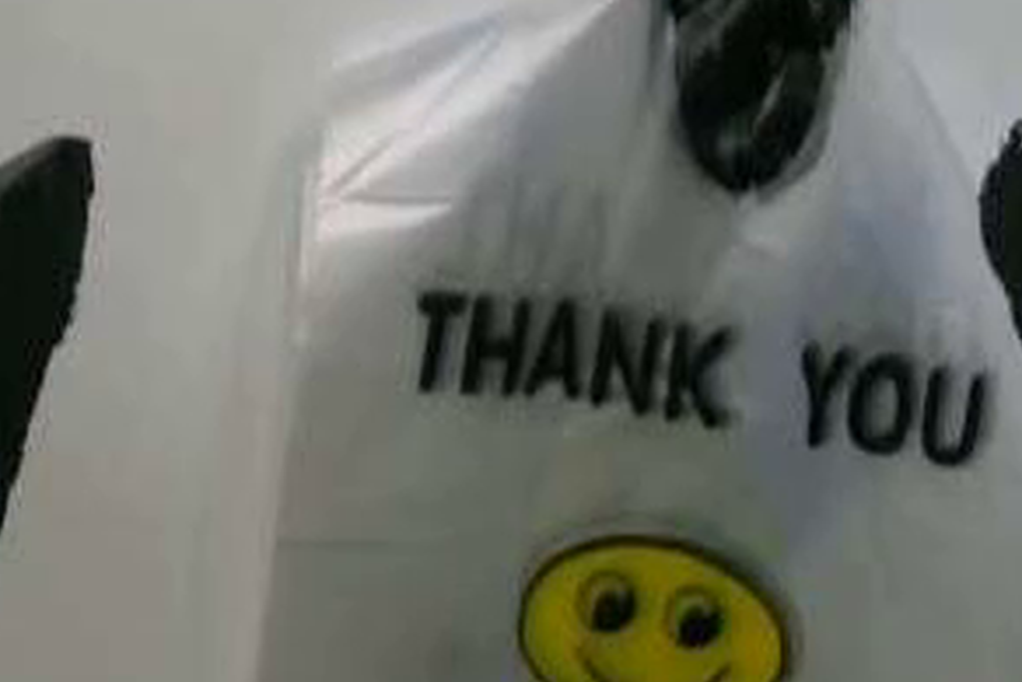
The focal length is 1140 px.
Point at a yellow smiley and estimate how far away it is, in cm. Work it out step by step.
Pixel: (649, 634)
Endpoints: (524, 615), (784, 652)
Span in the image = √((784 - 524)² + (652 - 615)²) = 263 px
True span ≈ 10.7 cm
Depth = focal length × true span / span in the image = 1140 × 10.7 / 263 = 46.4 cm
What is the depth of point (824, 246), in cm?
44.2
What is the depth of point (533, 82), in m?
0.413
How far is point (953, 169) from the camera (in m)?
0.460
